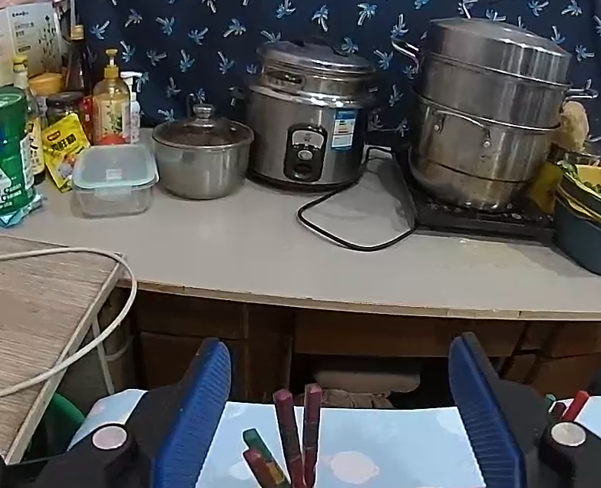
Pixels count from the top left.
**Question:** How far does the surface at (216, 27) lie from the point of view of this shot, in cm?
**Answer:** 101.7 cm

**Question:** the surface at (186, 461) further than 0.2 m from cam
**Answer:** No

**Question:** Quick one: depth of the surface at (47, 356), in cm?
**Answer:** 43.4 cm

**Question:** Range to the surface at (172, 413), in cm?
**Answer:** 9.0 cm

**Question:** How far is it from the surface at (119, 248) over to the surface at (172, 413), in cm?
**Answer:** 63.2 cm

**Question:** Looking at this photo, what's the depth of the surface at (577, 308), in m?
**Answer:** 0.646 m

